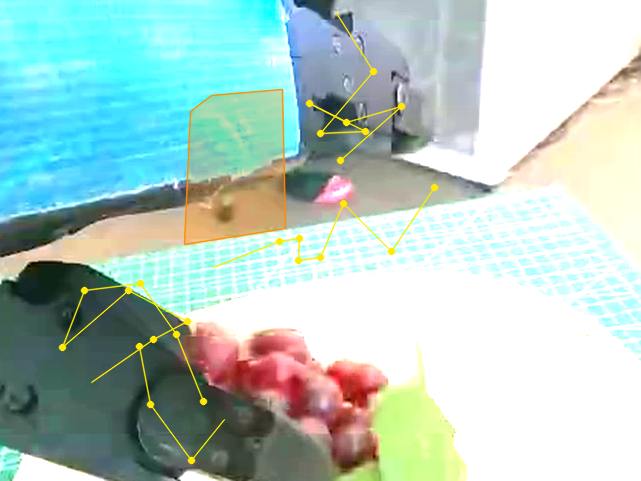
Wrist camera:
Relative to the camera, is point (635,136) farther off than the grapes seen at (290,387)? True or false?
True.
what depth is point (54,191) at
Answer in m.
0.060m.
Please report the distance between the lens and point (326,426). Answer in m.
0.205m.
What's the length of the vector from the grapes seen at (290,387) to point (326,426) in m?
0.020m.
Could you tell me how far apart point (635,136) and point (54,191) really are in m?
2.236m.
